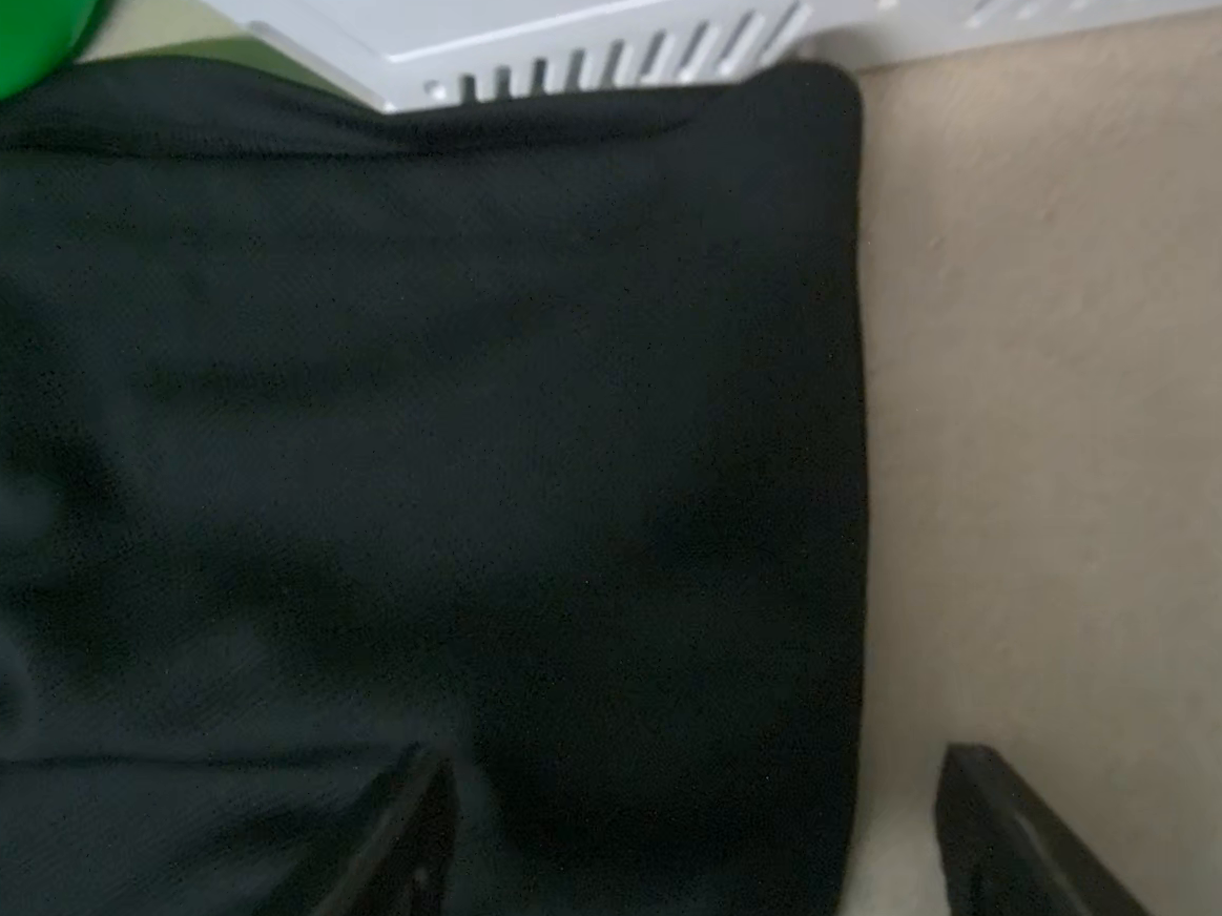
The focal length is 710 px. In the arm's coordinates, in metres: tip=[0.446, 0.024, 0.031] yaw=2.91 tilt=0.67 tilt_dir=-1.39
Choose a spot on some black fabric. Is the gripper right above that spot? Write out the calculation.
Black fabric: at (290, 437)
Where the gripper would land: (722, 767)
Offset right in the image ≈ -0.087 m
Offset up in the image ≈ 0.046 m
Image right, in the arm's axes = (cos(yaw), sin(yaw)) = (cos(2.91), sin(2.91)) = (-0.973, 0.230)
Image up, in the arm's axes = (-sin(yaw), cos(yaw)) = (-0.230, -0.973)
Move = offset right × image right + offset up × image up = -0.087 × (-0.973, 0.230) + 0.046 × (-0.230, -0.973) = (0.074, -0.065) m
Target = tip + move = (0.446, 0.024) + (0.074, -0.065) = (0.520, -0.041) m
Distance to move = √(0.074² + (-0.065)²) = 0.098 m
Lined up (within 0.02 m)? 0.098 ≥ 0.02, so no
